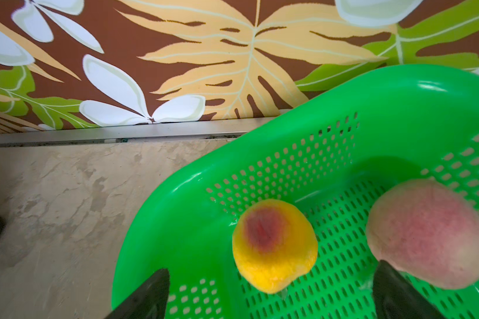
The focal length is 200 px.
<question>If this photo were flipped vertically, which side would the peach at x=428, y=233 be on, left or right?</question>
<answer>right</answer>
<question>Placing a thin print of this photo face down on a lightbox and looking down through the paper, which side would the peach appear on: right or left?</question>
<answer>left</answer>
